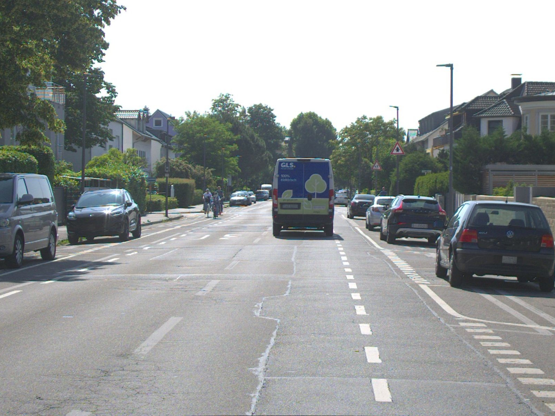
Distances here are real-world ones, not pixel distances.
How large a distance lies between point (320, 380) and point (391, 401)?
0.95 meters

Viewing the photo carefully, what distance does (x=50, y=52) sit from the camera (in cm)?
3180

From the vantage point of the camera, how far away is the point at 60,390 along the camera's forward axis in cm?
889

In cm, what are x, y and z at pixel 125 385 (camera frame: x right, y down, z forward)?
(-119, 137, 927)

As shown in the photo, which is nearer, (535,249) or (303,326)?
(303,326)

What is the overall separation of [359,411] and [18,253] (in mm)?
16182

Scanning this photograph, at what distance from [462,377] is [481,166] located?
4719 centimetres

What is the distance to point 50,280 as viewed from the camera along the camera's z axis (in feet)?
64.3

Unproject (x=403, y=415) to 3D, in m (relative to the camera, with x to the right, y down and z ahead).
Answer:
(0.86, 1.40, 8.10)

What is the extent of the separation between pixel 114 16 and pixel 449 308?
17.4 m

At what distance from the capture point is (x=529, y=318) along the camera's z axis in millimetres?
14839

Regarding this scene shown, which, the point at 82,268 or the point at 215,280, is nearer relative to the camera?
the point at 215,280

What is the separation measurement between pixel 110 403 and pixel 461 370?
3.29 metres

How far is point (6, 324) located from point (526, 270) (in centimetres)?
901

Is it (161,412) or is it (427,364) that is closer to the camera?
(161,412)

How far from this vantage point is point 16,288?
17.9 m

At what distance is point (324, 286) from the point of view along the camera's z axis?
18.7 meters

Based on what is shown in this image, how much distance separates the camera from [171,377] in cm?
973

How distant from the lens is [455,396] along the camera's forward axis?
9.04 meters

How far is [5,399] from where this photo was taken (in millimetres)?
8540

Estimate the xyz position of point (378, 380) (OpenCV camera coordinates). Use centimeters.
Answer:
(82, 139, 963)

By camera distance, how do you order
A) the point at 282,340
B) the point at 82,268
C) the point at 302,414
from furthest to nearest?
the point at 82,268 → the point at 282,340 → the point at 302,414

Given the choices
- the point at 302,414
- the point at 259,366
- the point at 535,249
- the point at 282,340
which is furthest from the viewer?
the point at 535,249
